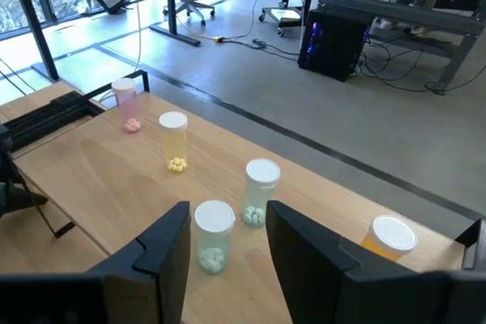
Sideways move to line up with the pink bottle located at (124, 85), please. Use inches. Spell it out.
Answer: left: four inches
Tell me the up/down offset of the pink bottle located at (124, 85) relative to the end effector's line of sight in the wrist image. Use inches. Spell it out.
Answer: up: one inch
I need the approach-axis distance from the fingertips to the pink bottle located at (124, 85). Use inches. Spell it out.
Answer: nine inches
